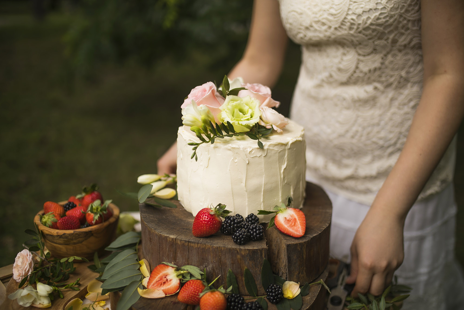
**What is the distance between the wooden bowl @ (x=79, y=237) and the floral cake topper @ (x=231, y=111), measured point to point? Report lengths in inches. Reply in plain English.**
It's about 10.2 inches.

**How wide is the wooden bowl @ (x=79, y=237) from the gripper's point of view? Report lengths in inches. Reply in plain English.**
Around 3.7 inches, I'd say.

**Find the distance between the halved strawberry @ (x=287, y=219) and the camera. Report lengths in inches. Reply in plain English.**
About 19.6 inches.

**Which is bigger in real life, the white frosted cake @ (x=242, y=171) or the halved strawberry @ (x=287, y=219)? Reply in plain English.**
I'd go with the white frosted cake.

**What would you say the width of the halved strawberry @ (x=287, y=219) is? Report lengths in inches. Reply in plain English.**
It measures about 1.5 inches.

